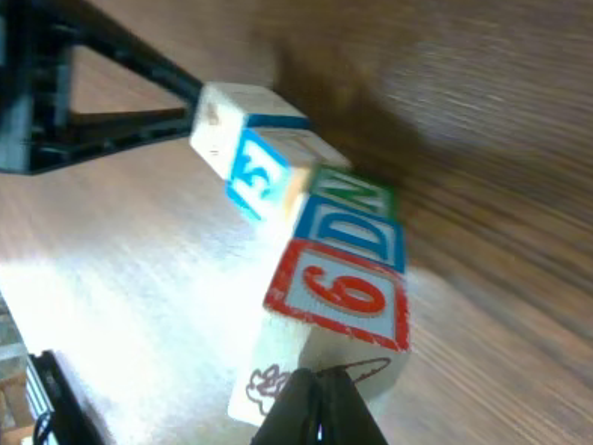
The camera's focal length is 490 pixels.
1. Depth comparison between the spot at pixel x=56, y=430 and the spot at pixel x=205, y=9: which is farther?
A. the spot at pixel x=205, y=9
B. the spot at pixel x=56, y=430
B
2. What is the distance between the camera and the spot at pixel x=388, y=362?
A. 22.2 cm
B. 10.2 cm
B
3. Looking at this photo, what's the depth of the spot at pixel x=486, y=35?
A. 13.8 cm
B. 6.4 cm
A
